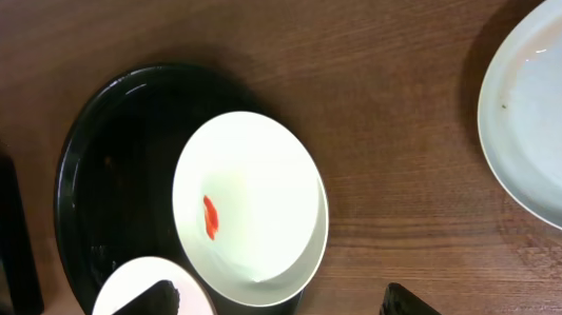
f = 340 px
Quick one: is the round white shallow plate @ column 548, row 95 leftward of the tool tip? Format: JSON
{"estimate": false}
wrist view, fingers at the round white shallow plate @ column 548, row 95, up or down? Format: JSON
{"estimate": "up"}
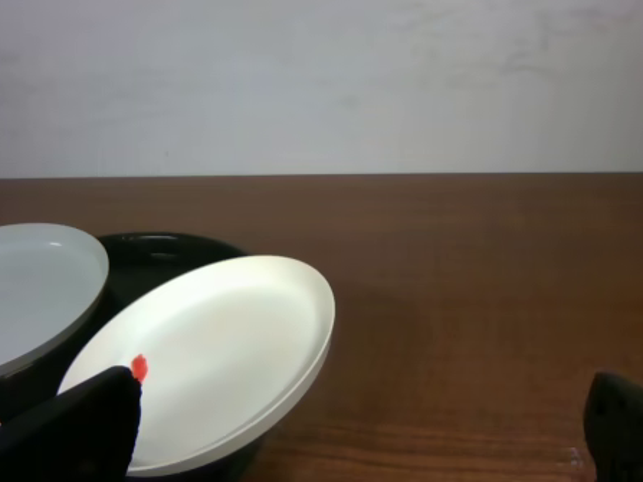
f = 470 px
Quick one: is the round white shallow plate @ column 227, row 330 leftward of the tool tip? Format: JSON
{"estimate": true}
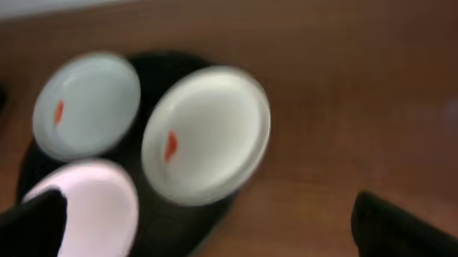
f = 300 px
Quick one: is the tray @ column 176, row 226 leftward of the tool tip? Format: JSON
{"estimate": true}
